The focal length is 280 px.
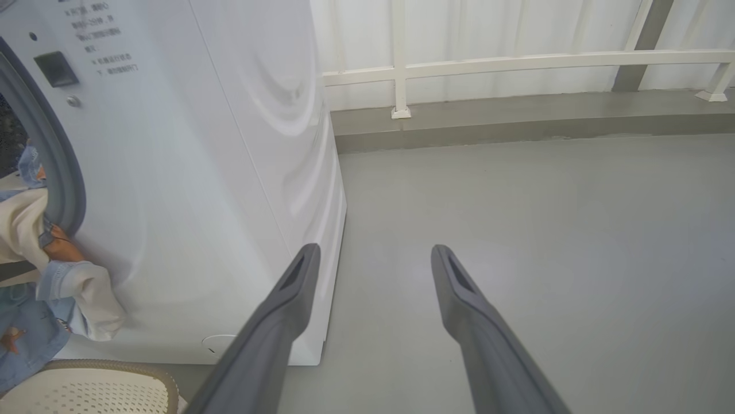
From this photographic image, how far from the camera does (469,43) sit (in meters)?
0.85

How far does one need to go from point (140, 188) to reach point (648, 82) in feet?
4.69

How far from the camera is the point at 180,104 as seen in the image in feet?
0.56

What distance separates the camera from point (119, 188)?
0.784 ft

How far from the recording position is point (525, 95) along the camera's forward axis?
1.01 meters

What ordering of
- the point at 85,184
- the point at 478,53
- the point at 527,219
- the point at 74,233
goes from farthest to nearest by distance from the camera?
the point at 478,53
the point at 527,219
the point at 74,233
the point at 85,184

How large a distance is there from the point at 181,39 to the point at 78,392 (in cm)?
50.7

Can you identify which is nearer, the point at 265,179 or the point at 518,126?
the point at 265,179

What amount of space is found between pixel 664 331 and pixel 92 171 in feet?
2.45

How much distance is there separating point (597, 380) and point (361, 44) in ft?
3.09

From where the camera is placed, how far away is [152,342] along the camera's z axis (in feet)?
1.29

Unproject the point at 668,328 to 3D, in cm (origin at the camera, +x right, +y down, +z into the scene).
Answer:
(46.5, 19.0, 40.7)

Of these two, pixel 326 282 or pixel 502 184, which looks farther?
pixel 502 184

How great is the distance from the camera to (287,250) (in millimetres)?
325

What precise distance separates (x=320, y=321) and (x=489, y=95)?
96.6 cm

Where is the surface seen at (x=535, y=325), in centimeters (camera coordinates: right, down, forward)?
(27.3, 19.5, 45.1)

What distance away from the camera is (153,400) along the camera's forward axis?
35.1 cm

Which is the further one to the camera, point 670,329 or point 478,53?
point 478,53

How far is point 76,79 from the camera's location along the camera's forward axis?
0.587ft

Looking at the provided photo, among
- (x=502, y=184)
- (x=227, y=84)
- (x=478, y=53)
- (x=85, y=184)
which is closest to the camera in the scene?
(x=227, y=84)

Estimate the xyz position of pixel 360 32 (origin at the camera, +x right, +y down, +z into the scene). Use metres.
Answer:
(-0.022, -0.516, 0.829)

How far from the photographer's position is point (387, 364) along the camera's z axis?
1.432ft

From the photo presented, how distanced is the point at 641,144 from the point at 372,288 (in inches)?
36.04
